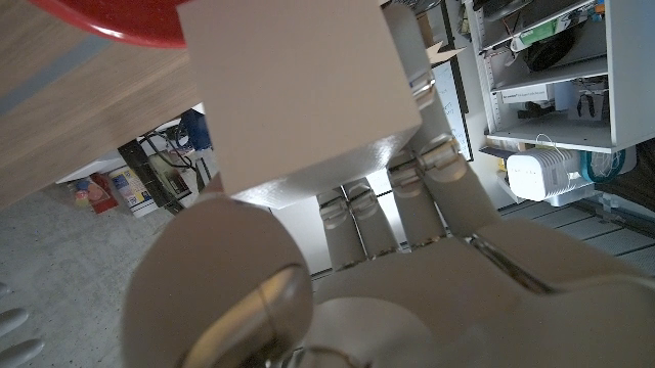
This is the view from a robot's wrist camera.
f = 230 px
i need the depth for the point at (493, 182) 2249 millimeters
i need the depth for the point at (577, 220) 1843 millimeters
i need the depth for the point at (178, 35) 147 millimeters
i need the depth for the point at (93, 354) 778 millimeters
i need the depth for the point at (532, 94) 1542 millimeters
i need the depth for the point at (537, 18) 1505 millimeters
